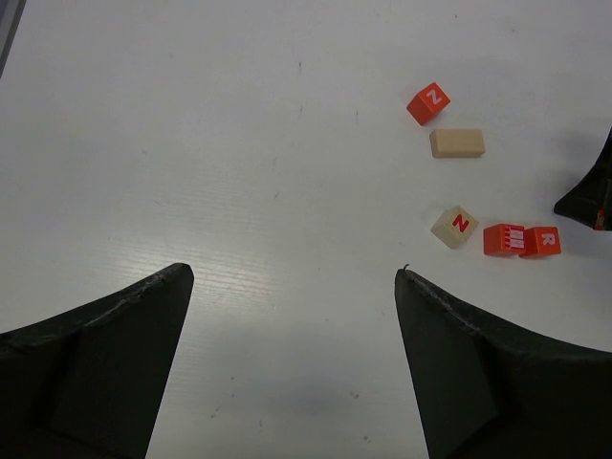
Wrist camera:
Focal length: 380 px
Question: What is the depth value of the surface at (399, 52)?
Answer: 45.2 centimetres

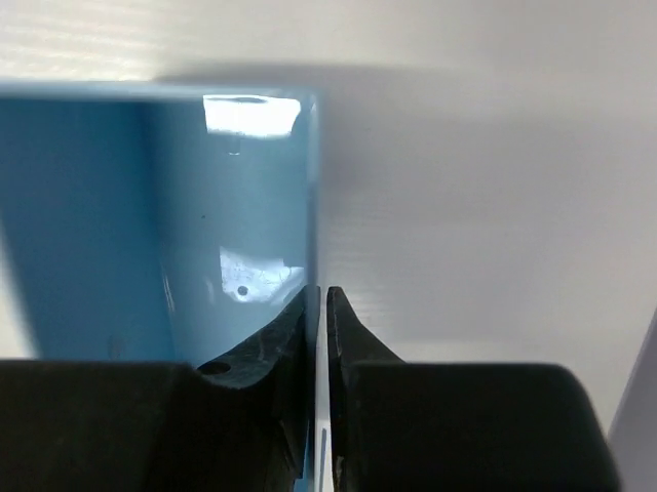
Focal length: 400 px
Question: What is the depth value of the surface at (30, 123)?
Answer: 10.2 centimetres

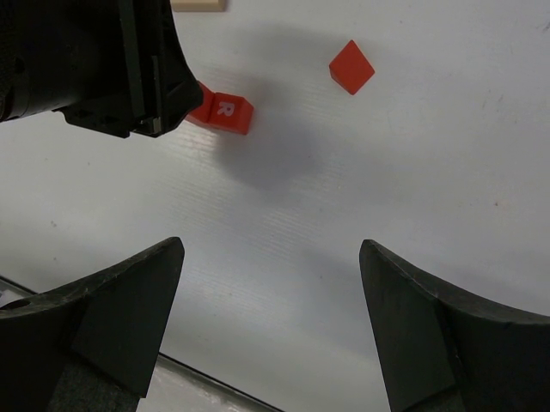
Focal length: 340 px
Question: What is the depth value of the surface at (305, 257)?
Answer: 31.9 centimetres

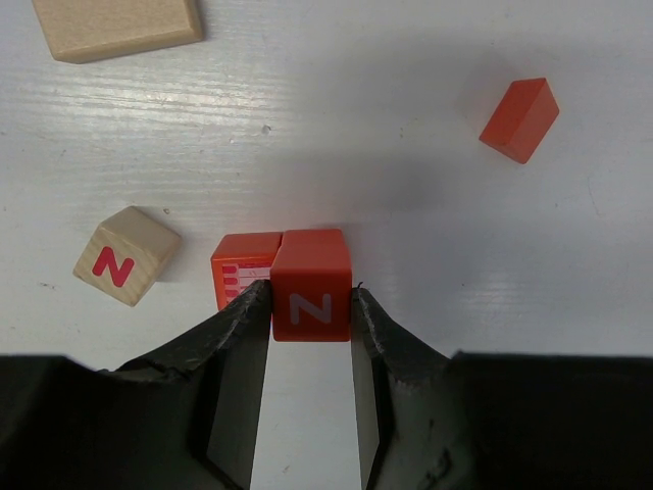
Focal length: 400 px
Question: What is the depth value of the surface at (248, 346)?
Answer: 10.7 centimetres

